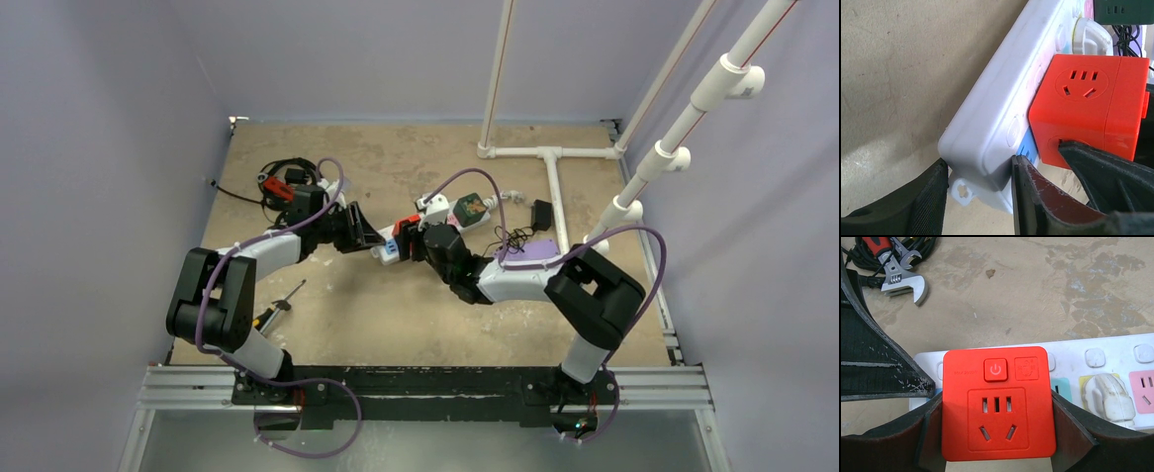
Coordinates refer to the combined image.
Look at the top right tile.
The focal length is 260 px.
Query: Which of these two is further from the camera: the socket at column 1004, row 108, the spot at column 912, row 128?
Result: The spot at column 912, row 128
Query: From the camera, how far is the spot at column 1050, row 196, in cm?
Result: Approximately 9.2 centimetres
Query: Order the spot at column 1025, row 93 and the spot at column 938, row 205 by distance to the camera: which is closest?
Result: The spot at column 938, row 205
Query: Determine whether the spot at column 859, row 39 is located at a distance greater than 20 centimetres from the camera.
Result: Nope
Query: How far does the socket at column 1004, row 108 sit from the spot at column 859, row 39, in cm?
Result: Approximately 9.1 centimetres
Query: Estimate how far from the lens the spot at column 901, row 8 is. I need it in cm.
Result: Approximately 15.8 centimetres
